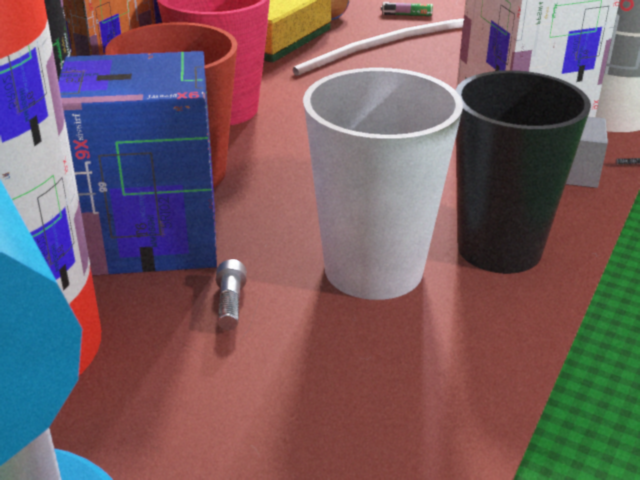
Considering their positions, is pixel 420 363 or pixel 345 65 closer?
pixel 420 363

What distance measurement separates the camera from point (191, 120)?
41.7 centimetres

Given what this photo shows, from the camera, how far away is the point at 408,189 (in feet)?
1.32

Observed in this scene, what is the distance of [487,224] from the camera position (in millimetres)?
448

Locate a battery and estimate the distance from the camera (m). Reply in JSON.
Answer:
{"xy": [407, 9], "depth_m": 0.767}

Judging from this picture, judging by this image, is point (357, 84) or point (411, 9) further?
point (411, 9)

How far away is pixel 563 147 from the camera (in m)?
0.42

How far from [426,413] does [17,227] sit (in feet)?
0.72

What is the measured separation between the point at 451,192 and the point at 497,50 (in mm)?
99

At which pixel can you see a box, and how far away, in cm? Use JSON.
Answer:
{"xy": [141, 160], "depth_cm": 42.5}

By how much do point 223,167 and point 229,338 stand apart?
147 mm

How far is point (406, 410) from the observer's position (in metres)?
0.38

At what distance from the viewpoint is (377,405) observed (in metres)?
0.39

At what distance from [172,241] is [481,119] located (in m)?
0.17

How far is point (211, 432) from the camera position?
37.2 centimetres

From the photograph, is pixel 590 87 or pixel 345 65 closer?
pixel 590 87

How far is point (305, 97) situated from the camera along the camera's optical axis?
0.41m

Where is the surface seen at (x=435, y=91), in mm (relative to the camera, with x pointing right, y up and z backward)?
(56, 72, -431)

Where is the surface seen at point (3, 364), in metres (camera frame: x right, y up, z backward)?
(-0.074, -0.029, -0.206)
